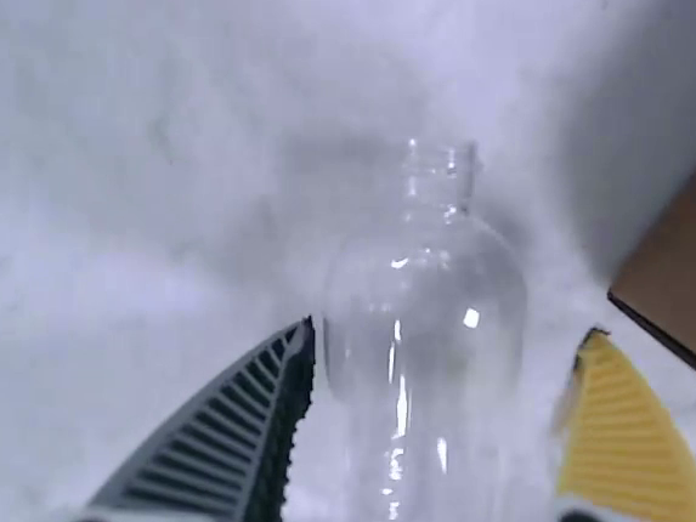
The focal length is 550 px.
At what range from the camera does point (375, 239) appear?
0.13 metres

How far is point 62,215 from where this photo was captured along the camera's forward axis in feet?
0.41

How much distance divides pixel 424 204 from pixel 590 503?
0.230 ft

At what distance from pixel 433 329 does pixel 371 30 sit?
0.222ft

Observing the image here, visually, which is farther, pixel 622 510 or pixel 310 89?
pixel 310 89

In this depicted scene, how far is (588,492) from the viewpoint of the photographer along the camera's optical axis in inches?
3.27

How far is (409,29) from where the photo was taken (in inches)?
4.56

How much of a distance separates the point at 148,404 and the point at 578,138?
0.12 meters

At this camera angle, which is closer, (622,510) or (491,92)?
(622,510)

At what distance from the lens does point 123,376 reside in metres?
0.14

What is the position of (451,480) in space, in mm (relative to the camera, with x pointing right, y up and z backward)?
(27, -57, -144)

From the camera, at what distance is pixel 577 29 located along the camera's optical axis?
0.385ft

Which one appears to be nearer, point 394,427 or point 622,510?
point 622,510

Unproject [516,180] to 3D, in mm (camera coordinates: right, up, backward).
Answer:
(39, 19, -126)

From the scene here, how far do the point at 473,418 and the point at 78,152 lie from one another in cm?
11.1

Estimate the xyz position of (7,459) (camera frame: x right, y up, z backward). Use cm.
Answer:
(-8.7, -5.1, -14.2)

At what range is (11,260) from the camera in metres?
0.13

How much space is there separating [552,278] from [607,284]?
1.4 centimetres

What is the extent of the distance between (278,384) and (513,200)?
0.222 ft

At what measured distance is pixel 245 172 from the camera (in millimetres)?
123

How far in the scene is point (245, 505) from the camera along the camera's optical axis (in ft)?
0.27
